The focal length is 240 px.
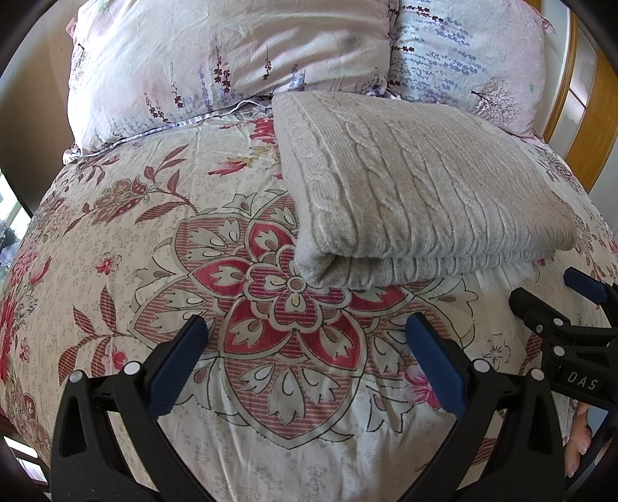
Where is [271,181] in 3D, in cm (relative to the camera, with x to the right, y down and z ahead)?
(-2.8, -5.4, 17.5)

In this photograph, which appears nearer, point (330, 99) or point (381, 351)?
point (381, 351)

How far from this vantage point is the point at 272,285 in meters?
0.12

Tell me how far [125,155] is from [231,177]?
20.8 centimetres

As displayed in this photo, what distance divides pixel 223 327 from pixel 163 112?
0.30 metres

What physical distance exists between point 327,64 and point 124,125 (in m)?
0.29

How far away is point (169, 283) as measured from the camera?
0.12 meters

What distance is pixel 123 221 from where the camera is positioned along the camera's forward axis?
0.16 metres

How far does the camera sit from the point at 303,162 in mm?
107

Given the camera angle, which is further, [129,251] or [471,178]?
[129,251]

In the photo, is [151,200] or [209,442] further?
[151,200]

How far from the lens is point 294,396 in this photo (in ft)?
0.30

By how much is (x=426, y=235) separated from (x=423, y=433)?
0.309 feet

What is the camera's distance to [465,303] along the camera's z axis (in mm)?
115

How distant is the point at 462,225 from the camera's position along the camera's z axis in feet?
0.33

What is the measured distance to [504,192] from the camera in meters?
0.12

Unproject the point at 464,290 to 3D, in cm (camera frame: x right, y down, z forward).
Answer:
(9.6, 2.4, 12.0)
